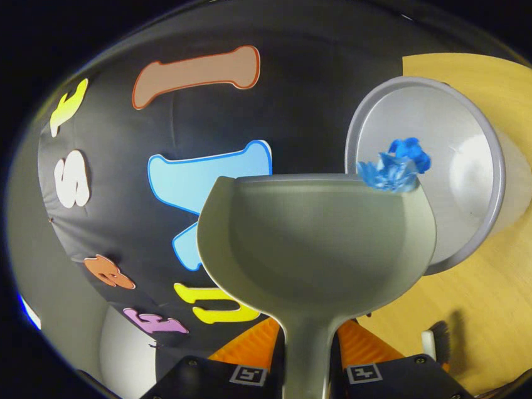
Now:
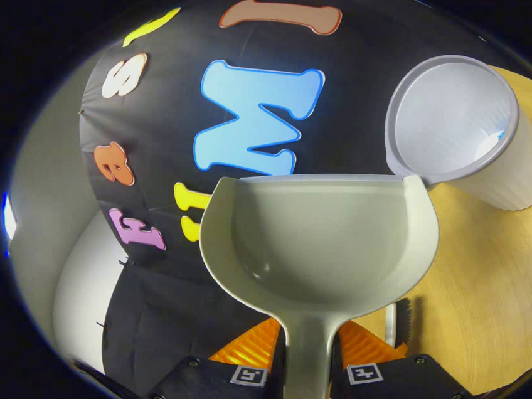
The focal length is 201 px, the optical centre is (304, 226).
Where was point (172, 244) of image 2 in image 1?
[193, 328]
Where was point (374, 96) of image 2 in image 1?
[326, 150]
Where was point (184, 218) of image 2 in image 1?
[194, 308]
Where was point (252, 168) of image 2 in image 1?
hidden
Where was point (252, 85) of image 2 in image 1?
[199, 177]
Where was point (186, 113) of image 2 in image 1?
[152, 219]
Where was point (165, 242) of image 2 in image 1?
[185, 327]
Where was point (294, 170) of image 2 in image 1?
hidden
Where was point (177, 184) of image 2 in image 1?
[176, 284]
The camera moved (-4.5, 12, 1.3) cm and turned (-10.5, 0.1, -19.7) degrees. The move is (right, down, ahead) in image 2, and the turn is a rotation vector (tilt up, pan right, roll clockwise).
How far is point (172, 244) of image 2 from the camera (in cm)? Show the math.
In image 1: (193, 328)
Lens distortion: too large to triangulate
Depth ≈ 81.7 cm
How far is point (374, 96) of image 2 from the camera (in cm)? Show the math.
In image 1: (326, 150)
Lens distortion: too large to triangulate
Depth ≈ 37.6 cm
